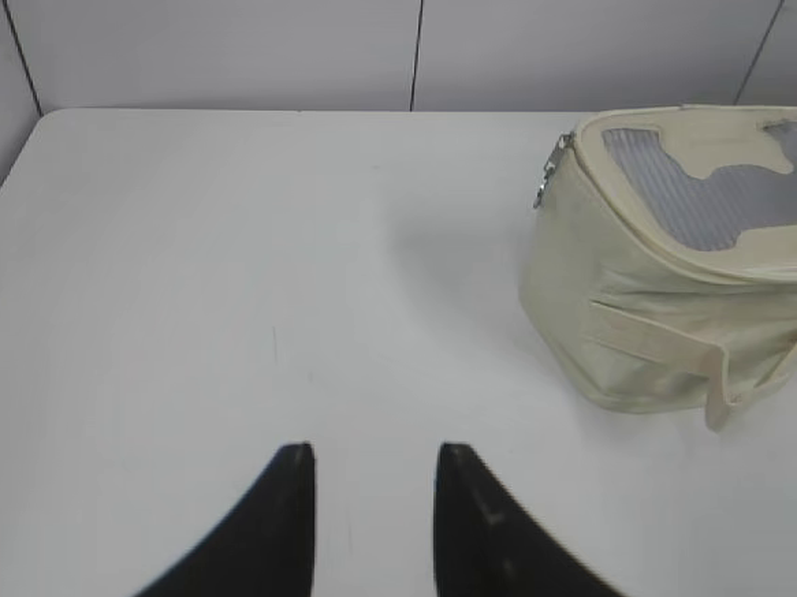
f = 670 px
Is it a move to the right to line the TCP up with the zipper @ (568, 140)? Yes.
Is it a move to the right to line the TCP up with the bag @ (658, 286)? Yes.
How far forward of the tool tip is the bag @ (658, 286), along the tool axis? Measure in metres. Around 0.237 m.
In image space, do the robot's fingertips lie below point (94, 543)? No.
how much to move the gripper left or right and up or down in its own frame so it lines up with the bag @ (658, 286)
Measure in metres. Right: 0.154 m, then down: 0.046 m.
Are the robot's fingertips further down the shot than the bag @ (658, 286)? Yes.
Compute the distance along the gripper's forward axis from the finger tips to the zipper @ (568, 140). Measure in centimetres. Around 33.2 cm.
